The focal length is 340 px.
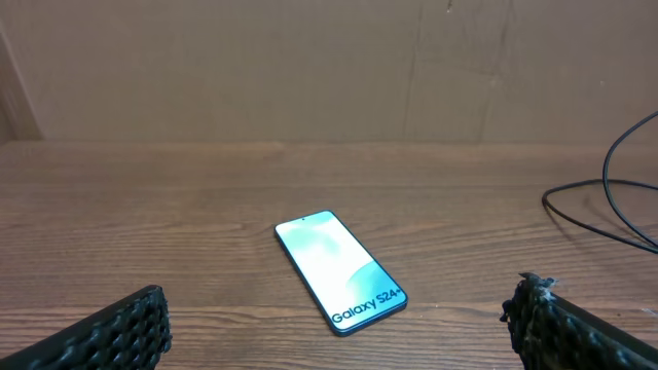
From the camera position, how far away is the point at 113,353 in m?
0.07

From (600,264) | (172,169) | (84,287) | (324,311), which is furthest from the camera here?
(172,169)

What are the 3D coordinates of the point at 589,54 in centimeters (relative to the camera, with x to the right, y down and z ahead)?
(43.7, -22.0, 55.5)

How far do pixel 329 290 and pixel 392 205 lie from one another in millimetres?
171

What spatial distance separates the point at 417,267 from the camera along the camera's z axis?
0.34 meters

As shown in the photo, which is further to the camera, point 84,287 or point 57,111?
point 57,111

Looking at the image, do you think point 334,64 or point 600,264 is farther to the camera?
point 334,64

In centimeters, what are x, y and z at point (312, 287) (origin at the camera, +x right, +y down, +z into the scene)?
(-1.6, 9.4, 31.0)

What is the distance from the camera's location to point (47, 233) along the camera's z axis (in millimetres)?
380

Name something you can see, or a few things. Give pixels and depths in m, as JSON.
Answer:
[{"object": "brown cardboard wall", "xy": [308, 62], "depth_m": 0.550}, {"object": "phone", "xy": [340, 270], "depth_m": 0.327}]

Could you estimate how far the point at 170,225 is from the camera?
0.40 meters

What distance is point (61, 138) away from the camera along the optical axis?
1.966 ft

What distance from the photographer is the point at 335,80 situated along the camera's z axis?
564 mm

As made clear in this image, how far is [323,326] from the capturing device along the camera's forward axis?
28.0 centimetres

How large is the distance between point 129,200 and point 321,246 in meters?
0.27

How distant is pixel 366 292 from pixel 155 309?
0.24 meters

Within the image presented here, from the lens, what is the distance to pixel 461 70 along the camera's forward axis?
562 millimetres

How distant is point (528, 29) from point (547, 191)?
0.883 ft
